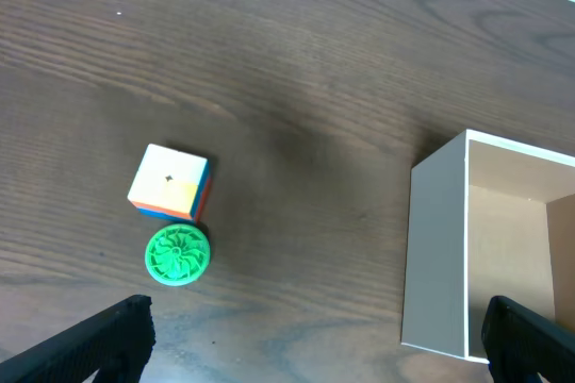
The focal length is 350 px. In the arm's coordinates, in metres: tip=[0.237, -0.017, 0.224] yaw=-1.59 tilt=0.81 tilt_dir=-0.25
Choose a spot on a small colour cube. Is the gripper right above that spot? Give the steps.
Small colour cube: pixel (167, 193)
Going straight down, the gripper lands at: (249, 310)
Error right in the image ≈ -0.075 m
Error up in the image ≈ 0.089 m
Image right, in the arm's axes = (cos(yaw), sin(yaw)) = (cos(-1.59), sin(-1.59)) = (-0.019, -1.000)
Image up, in the arm's axes = (-sin(yaw), cos(yaw)) = (1.000, -0.019)
Move = error right * image right + error up * image up = -0.075 * (-0.019, -1.000) + 0.089 * (1.000, -0.019) = (0.090, 0.073) m
Target = tip + move = (0.237, -0.017) + (0.090, 0.073) = (0.327, 0.056) m
Length of the move = sqrt(0.090^2 + 0.073^2) = 0.116 m
Lined up (within 0.02 m)? 0.116 >= 0.02, so no
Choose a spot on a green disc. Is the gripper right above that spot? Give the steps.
Green disc: pixel (177, 250)
Going straight down, the gripper lands at: (249, 310)
Error right in the image ≈ -0.065 m
Error up in the image ≈ 0.047 m
Image right, in the arm's axes = (cos(yaw), sin(yaw)) = (cos(-1.59), sin(-1.59)) = (-0.019, -1.000)
Image up, in the arm's axes = (-sin(yaw), cos(yaw)) = (1.000, -0.019)
Move = error right * image right + error up * image up = -0.065 * (-0.019, -1.000) + 0.047 * (1.000, -0.019) = (0.048, 0.064) m
Target = tip + move = (0.237, -0.017) + (0.048, 0.064) = (0.285, 0.047) m
Length of the move = sqrt(0.048^2 + 0.064^2) = 0.080 m
Lined up (within 0.02 m)? 0.080 >= 0.02, so no
